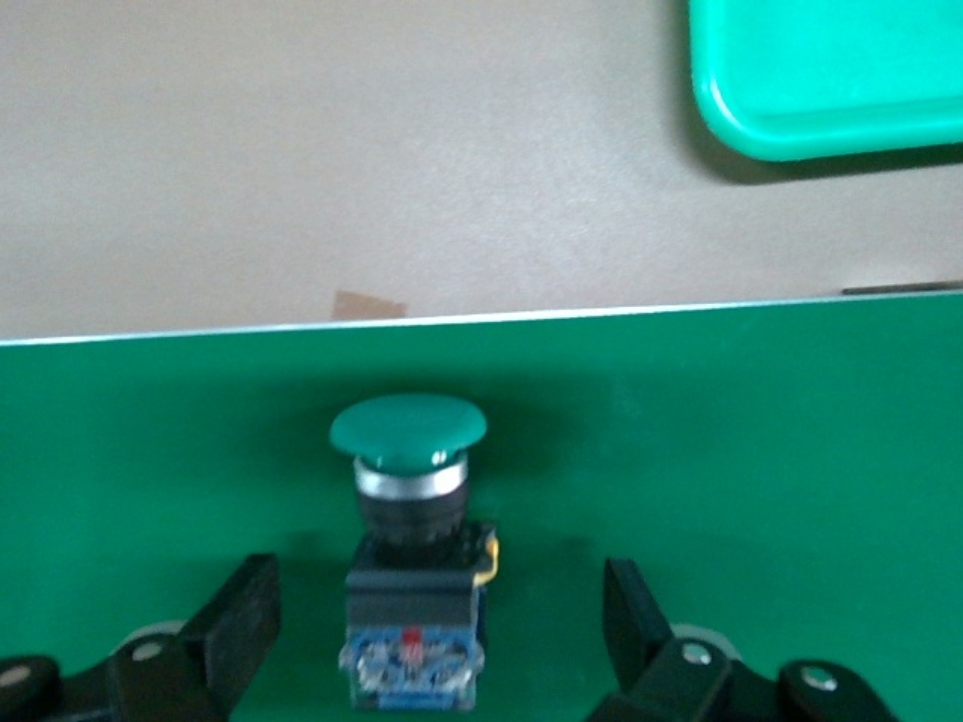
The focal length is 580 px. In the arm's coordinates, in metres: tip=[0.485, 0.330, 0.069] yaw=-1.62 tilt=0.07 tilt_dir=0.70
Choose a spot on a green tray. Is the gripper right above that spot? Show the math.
Green tray: pixel (798, 78)
Going straight down, the gripper lands at: (446, 575)
Gap right in the image ≈ 0.129 m
Gap up in the image ≈ 0.162 m
Image right, in the arm's axes = (cos(yaw), sin(yaw)) = (cos(-1.62), sin(-1.62)) = (-0.049, -0.999)
Image up, in the arm's axes = (-sin(yaw), cos(yaw)) = (0.999, -0.049)
Move = gap right · image right + gap up · image up = 0.129 · (-0.049, -0.999) + 0.162 · (0.999, -0.049) = (0.156, -0.137) m
Target = tip + move = (0.485, 0.330) + (0.156, -0.137) = (0.641, 0.193) m
Length of the move = √(0.156² + (-0.137)²) = 0.208 m
Lined up (within 0.02 m)? 0.208 ≥ 0.02, so no
